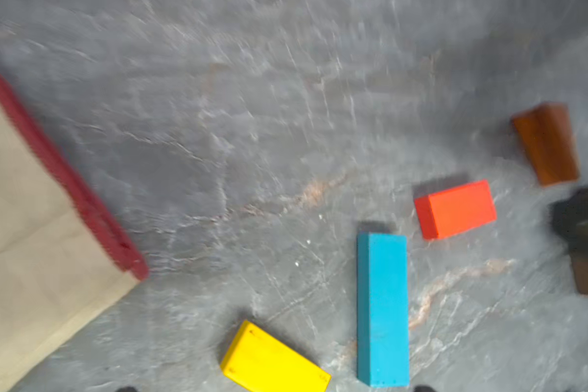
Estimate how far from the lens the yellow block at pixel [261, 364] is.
18.4 cm

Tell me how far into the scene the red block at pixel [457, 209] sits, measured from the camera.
23.9 cm

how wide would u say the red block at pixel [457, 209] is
3.1 cm

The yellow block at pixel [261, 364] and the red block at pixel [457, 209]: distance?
17.2 cm

